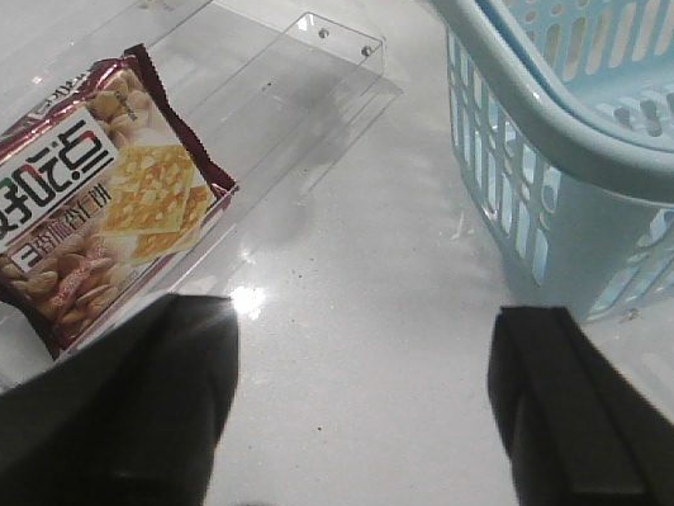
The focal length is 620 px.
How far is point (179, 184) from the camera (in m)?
0.385
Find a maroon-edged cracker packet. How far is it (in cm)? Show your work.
Pixel: (84, 208)
Edges: (26, 114), (145, 283)
Span in the image = √((145 − 26)² + (283 − 114)²) = 207 px
True span ≈ 11.8 cm
Distance = focal length × true span / span in the image = 620 × 11.8 / 207 = 35.3 cm
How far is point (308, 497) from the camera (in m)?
0.323
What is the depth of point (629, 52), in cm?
45.8
